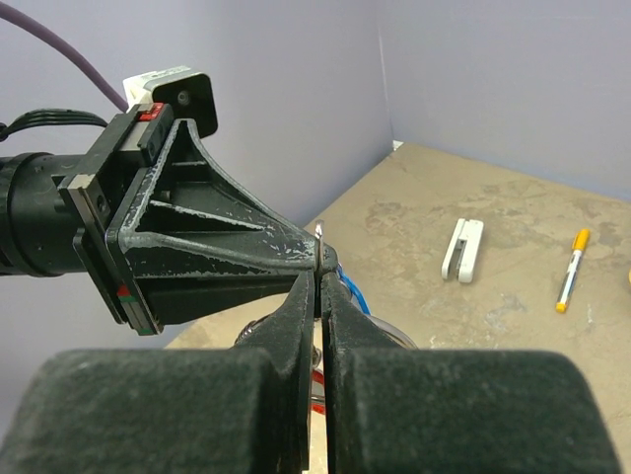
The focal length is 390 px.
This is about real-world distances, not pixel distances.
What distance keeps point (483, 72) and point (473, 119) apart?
8.3 centimetres

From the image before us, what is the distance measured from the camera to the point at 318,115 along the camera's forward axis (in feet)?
2.167

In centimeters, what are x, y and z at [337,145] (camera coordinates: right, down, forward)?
(2.9, -17.9, 71.8)

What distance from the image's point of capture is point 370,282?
56.5 cm

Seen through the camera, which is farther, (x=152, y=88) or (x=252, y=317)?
(x=252, y=317)

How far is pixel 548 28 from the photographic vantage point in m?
0.499

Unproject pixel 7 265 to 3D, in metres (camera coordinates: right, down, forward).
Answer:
(-0.141, 0.010, 0.171)

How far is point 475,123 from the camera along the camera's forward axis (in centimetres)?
66.4

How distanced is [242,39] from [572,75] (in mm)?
448

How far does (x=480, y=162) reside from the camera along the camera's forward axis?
695 mm

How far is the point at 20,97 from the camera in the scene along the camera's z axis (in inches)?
14.98

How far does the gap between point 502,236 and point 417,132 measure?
11.86 inches

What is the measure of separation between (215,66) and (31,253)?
41.3cm

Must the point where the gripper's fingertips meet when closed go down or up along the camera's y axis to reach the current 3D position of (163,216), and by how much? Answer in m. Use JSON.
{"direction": "up", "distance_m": 0.026}

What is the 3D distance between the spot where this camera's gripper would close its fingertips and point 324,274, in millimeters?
8

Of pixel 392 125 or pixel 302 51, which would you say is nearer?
pixel 302 51

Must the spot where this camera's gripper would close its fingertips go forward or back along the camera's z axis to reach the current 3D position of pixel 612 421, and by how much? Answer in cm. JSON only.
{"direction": "forward", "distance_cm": 22.2}

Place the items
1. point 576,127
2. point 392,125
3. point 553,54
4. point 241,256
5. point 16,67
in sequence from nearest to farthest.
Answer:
1. point 241,256
2. point 16,67
3. point 553,54
4. point 576,127
5. point 392,125

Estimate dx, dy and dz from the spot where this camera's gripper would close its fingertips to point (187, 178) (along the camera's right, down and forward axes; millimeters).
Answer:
(-64, -47, 39)

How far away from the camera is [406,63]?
0.687m

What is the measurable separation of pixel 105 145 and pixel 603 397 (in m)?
0.482

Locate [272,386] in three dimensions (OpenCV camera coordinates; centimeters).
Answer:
(-0.5, 1.5, 4.0)

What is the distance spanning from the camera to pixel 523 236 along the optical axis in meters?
0.556

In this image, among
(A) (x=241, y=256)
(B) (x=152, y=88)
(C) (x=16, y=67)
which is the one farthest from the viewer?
(C) (x=16, y=67)

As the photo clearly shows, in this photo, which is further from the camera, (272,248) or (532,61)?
(532,61)

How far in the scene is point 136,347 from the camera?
1.873 feet

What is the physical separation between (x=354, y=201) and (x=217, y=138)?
271mm
